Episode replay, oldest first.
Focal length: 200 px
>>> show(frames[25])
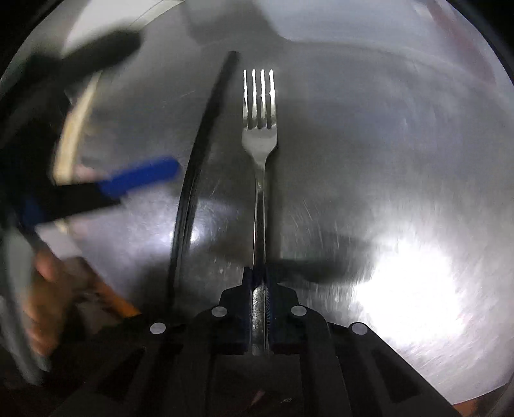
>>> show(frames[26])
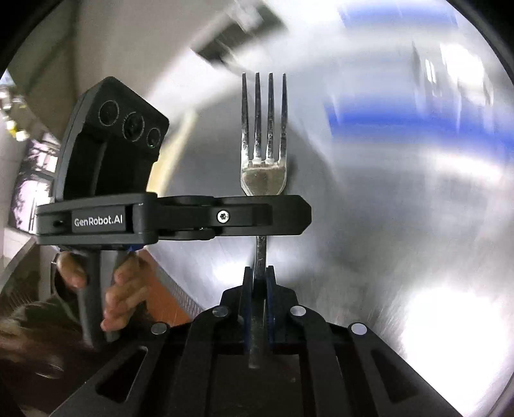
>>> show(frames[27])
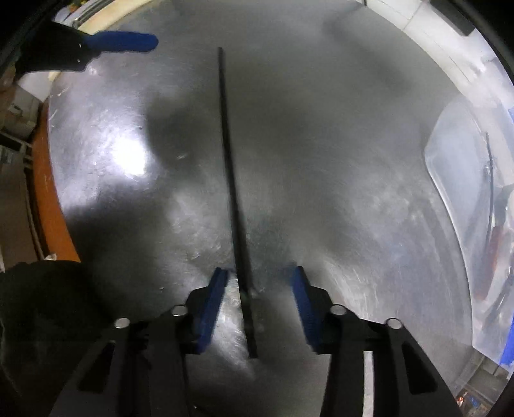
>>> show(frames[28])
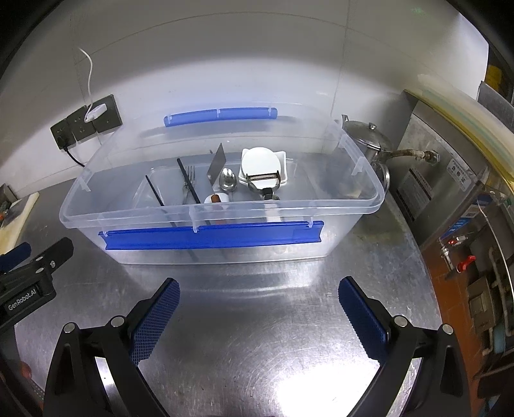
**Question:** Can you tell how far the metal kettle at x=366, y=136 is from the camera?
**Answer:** Around 235 mm.

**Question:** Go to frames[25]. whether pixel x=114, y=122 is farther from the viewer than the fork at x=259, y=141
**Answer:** Yep

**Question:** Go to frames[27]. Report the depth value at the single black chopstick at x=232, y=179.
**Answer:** Roughly 123 mm from the viewpoint.

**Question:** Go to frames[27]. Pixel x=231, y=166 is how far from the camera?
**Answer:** Close to 124 mm.

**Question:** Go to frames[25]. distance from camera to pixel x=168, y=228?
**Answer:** Around 149 mm.

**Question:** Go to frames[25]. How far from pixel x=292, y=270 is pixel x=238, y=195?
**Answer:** That's roughly 60 mm.

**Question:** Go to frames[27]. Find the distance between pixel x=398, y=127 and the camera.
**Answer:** About 133 mm.

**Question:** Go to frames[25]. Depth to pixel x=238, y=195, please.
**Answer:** The depth is 130 mm.

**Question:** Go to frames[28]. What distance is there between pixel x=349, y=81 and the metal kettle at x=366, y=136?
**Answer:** Roughly 168 mm.

